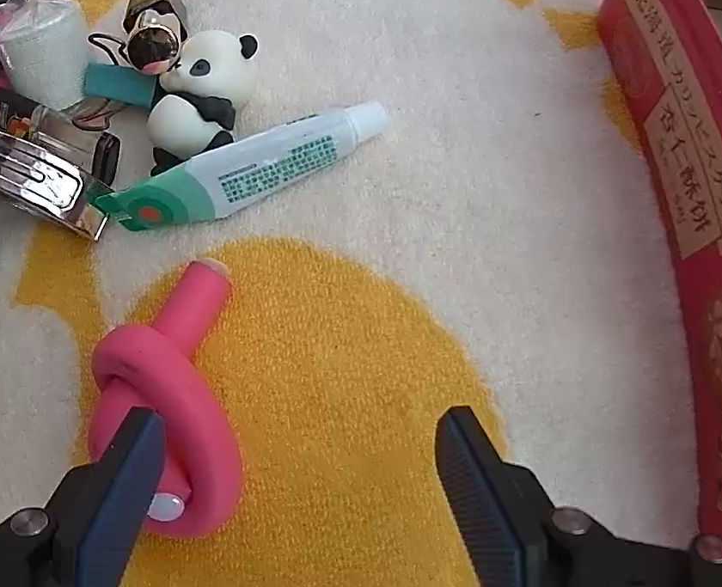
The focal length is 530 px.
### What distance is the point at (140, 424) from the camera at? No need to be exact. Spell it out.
One hundred four millimetres

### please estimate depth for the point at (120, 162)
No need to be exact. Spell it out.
One hundred seventy-seven millimetres

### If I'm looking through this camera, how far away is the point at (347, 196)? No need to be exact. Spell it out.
One hundred sixty-six millimetres

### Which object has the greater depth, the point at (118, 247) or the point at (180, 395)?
The point at (118, 247)

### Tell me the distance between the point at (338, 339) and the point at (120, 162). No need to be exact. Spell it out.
One hundred six millimetres

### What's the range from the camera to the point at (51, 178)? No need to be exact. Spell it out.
One hundred forty-five millimetres

